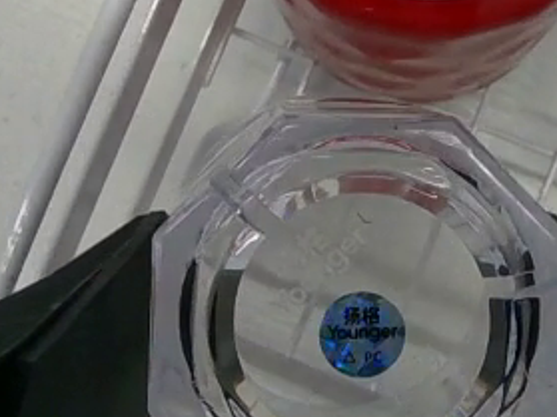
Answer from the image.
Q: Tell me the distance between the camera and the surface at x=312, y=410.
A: 13.3 cm
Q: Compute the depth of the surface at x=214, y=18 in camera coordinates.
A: 28.0 cm
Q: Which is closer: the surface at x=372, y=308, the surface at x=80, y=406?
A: The surface at x=80, y=406
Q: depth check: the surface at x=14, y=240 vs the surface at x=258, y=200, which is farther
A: The surface at x=14, y=240
